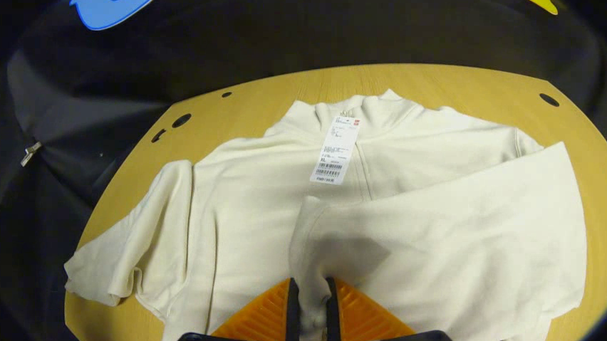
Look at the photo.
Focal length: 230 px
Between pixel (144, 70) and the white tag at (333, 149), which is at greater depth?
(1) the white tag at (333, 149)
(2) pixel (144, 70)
(2)
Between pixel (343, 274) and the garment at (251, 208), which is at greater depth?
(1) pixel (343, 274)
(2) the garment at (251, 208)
(2)
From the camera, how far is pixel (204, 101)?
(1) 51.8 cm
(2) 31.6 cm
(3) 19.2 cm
(1)
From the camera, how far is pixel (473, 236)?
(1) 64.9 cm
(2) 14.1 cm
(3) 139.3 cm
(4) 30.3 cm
(2)
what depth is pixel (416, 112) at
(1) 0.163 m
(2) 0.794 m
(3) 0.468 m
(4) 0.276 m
(4)
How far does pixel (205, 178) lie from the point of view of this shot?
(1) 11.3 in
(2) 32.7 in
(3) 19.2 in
(1)
